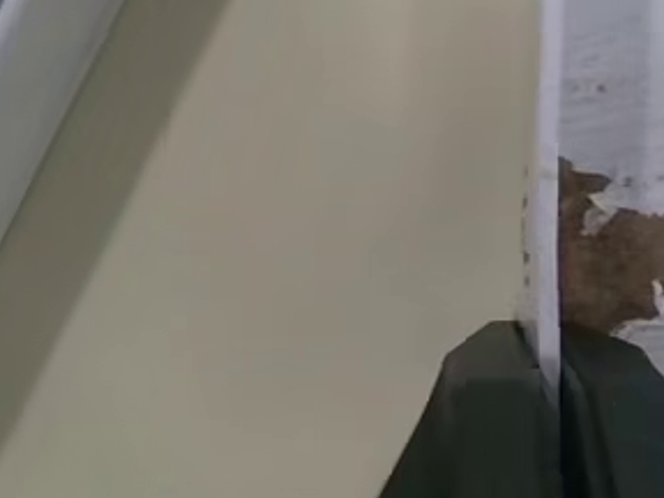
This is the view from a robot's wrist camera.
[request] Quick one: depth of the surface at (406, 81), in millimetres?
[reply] 124
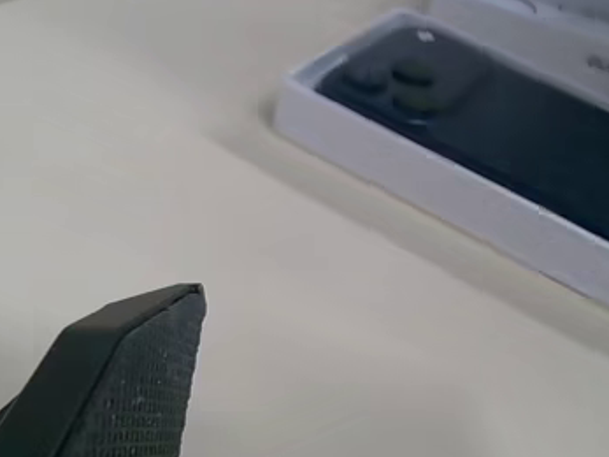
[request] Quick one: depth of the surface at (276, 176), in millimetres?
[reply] 221
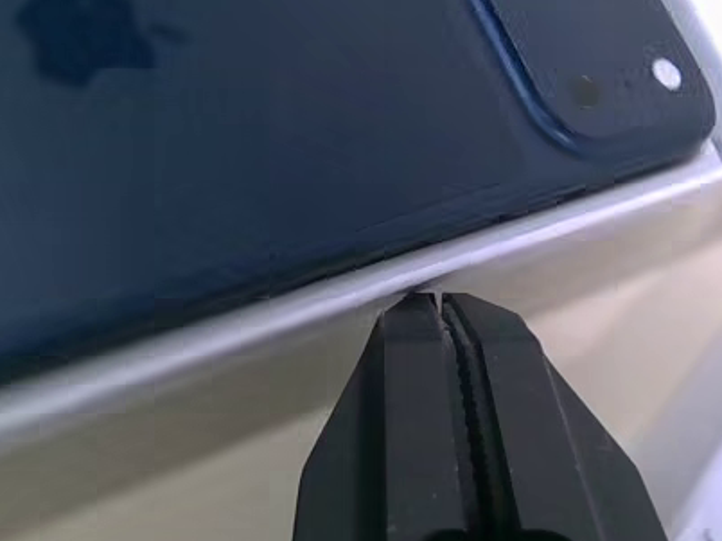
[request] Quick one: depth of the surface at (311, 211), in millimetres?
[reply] 89
